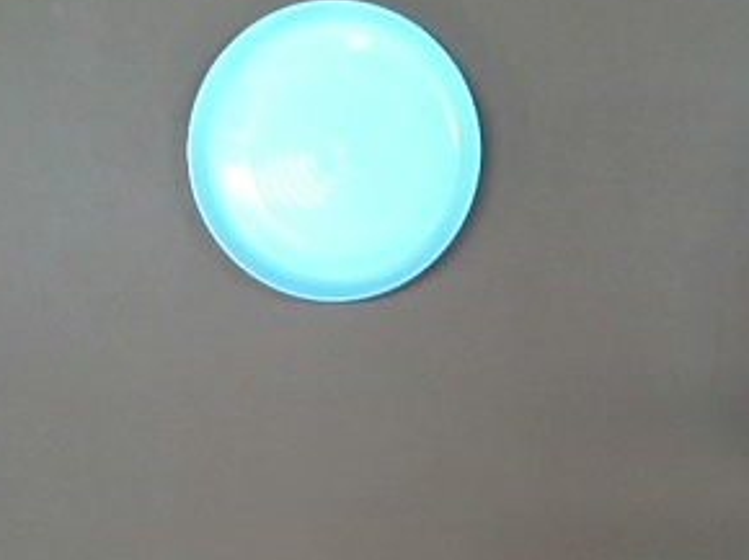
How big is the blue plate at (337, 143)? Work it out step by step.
Physical size ≈ 18.5 cm
Edge pixels: (333, 1), (333, 300)
Size in the image = 300 - 1 = 299 px
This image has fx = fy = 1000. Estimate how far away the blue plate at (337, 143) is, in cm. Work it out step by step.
Depth = focal length × physical size / size in the image = 1000 × 18.5 / 299 = 61.9 cm
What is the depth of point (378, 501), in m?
0.685
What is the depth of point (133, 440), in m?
0.685
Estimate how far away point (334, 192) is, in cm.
64.3
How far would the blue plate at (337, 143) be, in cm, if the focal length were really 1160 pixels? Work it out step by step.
Depth = focal length × physical size / size in the image = 1160 × 18.5 / 299 = 71.8 cm
